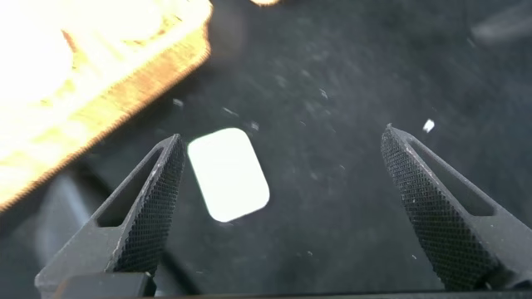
For a two-finger grasp, how wide is the white soap seen at [229, 175], in cm? No need to be exact.
7 cm
